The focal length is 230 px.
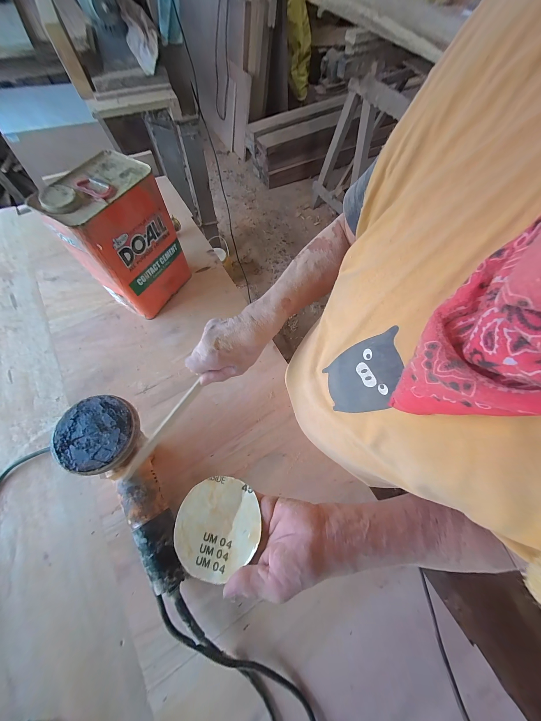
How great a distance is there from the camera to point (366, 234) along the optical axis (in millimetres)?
230

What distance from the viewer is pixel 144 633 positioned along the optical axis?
0.331m

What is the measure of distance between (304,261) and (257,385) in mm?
251

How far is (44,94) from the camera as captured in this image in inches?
56.16

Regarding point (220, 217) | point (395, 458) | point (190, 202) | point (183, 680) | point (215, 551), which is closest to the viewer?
point (395, 458)

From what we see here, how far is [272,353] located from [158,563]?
38.3 cm

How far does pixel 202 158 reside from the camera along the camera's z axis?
1145mm

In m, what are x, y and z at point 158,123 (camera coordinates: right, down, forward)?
(-0.482, -1.018, 0.987)

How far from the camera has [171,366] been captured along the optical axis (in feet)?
1.616

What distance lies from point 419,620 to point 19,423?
2.509 feet

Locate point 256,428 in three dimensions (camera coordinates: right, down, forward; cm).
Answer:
(-2.8, 13.2, 44.8)

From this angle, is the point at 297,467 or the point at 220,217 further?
the point at 220,217

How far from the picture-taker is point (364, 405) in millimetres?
250

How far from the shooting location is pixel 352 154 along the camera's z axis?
206.9 centimetres

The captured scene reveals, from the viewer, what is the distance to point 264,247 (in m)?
1.678

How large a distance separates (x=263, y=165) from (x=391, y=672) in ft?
7.930

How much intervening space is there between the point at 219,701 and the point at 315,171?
2.791 m

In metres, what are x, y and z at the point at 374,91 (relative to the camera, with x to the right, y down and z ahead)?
(0.524, -1.355, 1.157)

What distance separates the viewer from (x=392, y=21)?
2.949 ft

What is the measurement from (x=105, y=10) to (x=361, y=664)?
65.25 inches

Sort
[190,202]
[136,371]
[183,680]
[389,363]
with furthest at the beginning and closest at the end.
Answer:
1. [190,202]
2. [136,371]
3. [183,680]
4. [389,363]

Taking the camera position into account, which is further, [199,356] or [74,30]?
[74,30]

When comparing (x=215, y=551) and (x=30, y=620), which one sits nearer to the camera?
(x=215, y=551)
